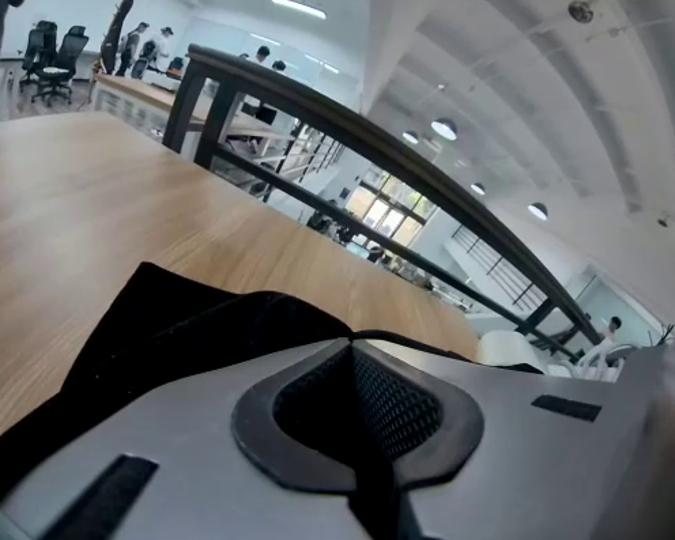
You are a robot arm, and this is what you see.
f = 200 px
Input: Depth ordering question: the surface at (466,332) in front of the surface at (422,138) relative to the camera?
A: Yes B: No
Output: A
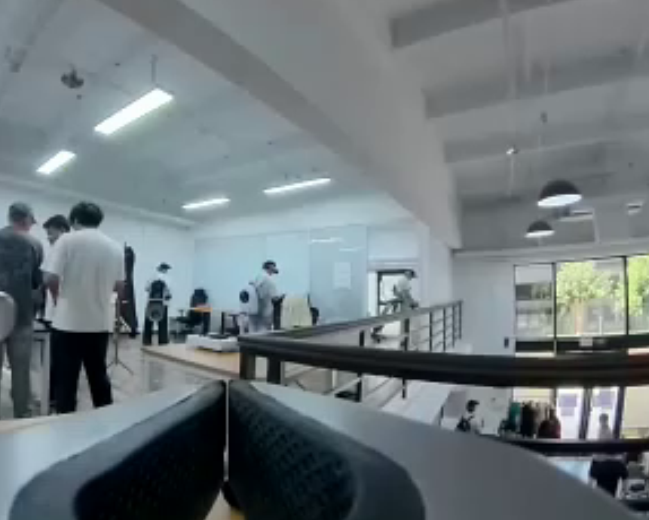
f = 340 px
Input: Depth ordering question: the surface at (460,154) in front of the surface at (494,102) relative to the camera?
A: No B: Yes
Output: A
